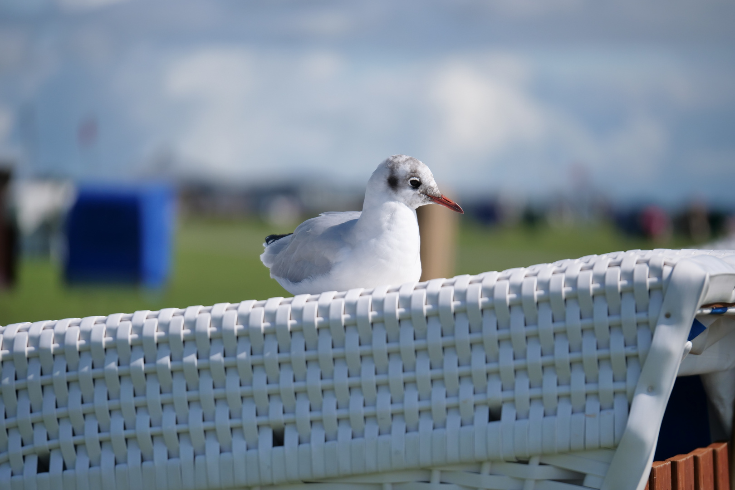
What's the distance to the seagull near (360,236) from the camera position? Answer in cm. 85.8 cm from the camera.
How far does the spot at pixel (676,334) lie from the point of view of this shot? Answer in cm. About 67.1 cm from the camera.
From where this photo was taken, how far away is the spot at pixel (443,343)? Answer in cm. About 69.8 cm.
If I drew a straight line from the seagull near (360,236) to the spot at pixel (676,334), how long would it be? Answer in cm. Approximately 29.0 cm.
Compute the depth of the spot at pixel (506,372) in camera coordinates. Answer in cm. Its depth is about 69.3 cm.
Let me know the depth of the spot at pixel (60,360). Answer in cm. It's roughly 72.7 cm from the lens.
